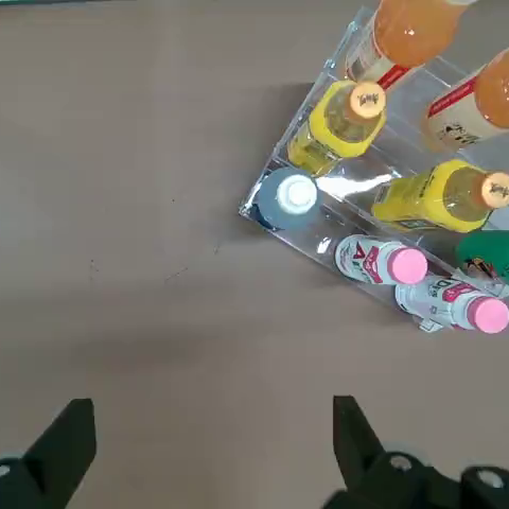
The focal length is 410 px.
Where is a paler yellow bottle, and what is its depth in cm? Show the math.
Position in the image: (454, 196)
Endpoints: (443, 227), (445, 162)
Size in the image = √((445 − 443)² + (227 − 162)²) = 65 px
Physical size ≈ 6.1 cm
Distance = focal length × physical size ÷ size in the image = 410 × 6.1 ÷ 65 = 38.5 cm
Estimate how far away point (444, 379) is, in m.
0.652
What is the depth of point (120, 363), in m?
0.636
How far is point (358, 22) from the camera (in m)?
0.407
